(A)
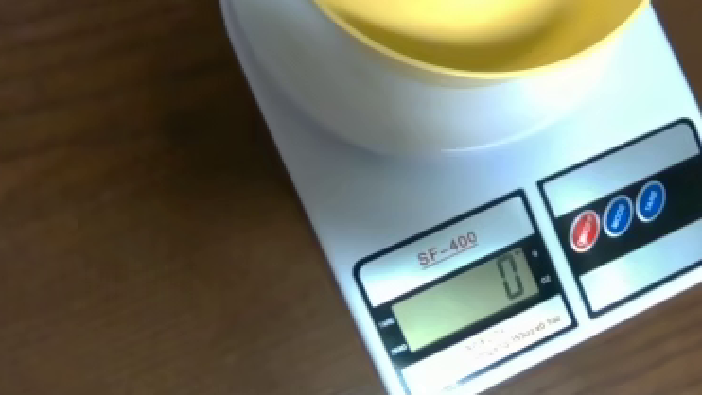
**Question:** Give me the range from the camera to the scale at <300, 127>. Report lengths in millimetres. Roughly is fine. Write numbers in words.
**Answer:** two hundred twenty millimetres

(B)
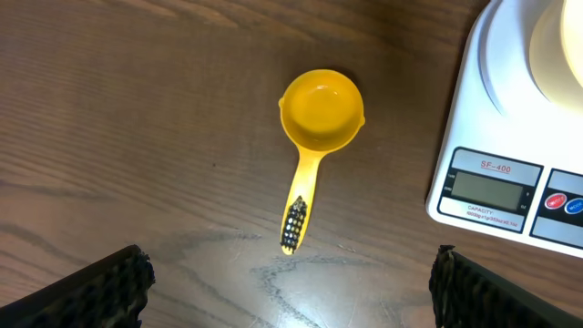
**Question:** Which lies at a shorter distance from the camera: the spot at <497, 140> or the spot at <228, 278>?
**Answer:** the spot at <497, 140>

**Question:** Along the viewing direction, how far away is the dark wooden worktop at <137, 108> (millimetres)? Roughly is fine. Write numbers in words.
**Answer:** two hundred seventy-nine millimetres

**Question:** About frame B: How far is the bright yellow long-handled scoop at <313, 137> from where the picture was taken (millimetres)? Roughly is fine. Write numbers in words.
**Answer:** two hundred fifty-six millimetres

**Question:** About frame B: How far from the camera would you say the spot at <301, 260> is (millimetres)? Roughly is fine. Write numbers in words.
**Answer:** two hundred sixty-one millimetres

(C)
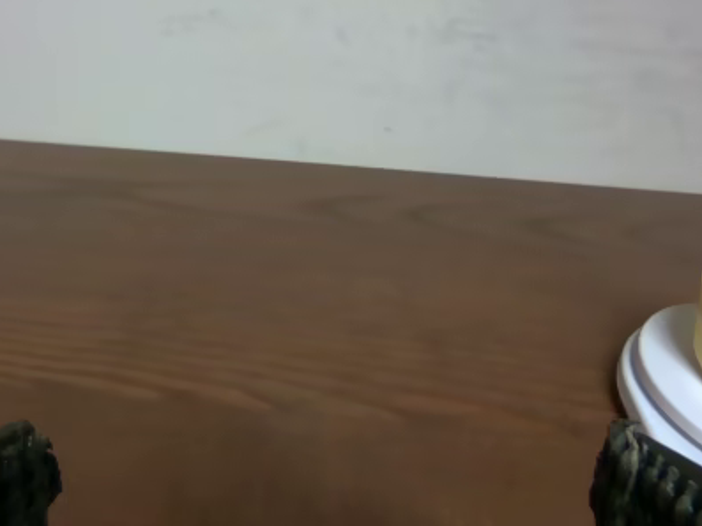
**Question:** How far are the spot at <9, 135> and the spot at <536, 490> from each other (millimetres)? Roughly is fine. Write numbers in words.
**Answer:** six hundred nineteen millimetres

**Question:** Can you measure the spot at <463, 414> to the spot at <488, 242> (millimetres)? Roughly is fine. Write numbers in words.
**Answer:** two hundred one millimetres

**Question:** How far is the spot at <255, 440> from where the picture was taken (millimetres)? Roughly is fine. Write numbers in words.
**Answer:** two hundred ninety-eight millimetres

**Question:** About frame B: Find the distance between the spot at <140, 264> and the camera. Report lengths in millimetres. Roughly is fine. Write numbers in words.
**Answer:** ninety-one millimetres

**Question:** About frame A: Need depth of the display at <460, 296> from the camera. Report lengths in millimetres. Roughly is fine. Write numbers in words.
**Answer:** two hundred fifteen millimetres

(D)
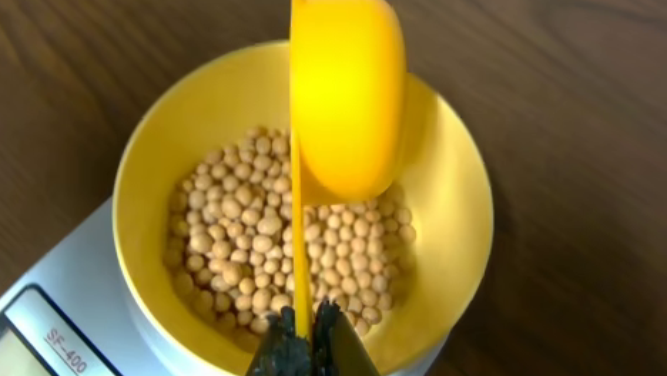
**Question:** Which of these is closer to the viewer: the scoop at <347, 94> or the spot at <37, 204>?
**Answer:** the scoop at <347, 94>

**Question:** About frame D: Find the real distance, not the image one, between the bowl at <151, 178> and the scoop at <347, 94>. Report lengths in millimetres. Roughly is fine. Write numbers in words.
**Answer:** eighty-two millimetres

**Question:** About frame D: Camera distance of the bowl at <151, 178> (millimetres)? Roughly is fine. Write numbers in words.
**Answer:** one hundred fifty-nine millimetres

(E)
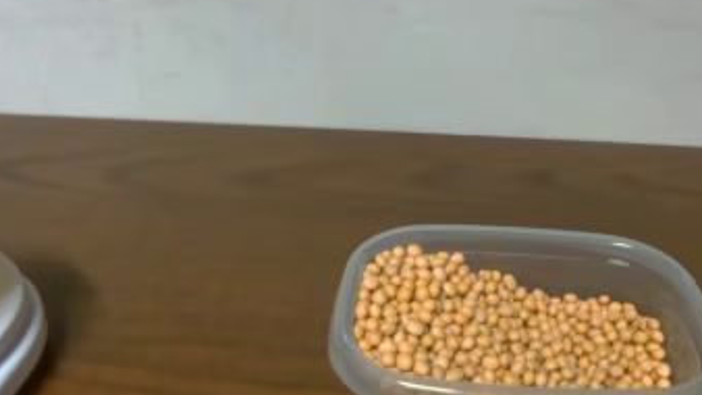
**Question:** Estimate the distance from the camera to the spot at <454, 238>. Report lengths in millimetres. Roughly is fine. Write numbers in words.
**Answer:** three hundred twenty-six millimetres

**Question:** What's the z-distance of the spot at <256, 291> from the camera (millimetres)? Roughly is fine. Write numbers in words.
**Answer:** four hundred eleven millimetres

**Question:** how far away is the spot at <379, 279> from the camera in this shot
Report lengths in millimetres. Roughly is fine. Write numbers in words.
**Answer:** two hundred ninety-five millimetres

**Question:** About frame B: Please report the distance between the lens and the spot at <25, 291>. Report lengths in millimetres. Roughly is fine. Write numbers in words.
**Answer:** two hundred eighty-two millimetres

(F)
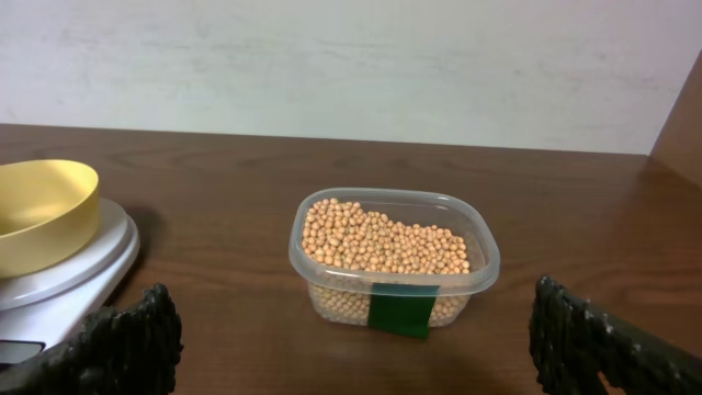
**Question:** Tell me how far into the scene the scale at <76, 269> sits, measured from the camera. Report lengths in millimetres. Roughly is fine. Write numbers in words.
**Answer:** two hundred seventy-six millimetres

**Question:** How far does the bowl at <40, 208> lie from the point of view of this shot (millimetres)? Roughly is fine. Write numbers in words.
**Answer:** three hundred twenty-four millimetres

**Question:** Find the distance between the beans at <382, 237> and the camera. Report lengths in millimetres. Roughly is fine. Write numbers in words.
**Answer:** three hundred seven millimetres

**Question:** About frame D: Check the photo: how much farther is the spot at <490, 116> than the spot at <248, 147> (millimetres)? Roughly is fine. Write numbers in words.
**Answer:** eighty millimetres

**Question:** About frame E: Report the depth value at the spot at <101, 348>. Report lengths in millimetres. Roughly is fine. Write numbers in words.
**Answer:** three hundred sixty-nine millimetres

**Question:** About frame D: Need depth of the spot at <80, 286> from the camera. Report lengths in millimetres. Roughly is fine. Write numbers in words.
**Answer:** one hundred eighty-six millimetres

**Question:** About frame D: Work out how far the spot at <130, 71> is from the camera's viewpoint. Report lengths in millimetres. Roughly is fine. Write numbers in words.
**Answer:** two hundred sixty-three millimetres

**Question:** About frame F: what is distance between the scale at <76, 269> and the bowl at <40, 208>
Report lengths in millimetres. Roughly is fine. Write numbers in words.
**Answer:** ninety-six millimetres

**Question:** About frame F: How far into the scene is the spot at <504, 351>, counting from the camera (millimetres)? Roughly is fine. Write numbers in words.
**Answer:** two hundred eighty millimetres

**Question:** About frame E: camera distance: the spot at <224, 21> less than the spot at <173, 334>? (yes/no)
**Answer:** no

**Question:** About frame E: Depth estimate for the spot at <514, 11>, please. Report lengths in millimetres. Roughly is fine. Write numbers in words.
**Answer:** five hundred seventy-six millimetres

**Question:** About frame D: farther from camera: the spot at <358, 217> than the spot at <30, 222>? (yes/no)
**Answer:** no

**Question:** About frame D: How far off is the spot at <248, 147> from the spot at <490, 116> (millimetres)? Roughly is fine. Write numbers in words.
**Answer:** one hundred forty-nine millimetres

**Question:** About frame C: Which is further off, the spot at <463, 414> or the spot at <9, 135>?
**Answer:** the spot at <9, 135>

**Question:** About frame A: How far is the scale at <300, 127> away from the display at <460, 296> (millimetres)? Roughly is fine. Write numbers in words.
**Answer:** eighty-one millimetres

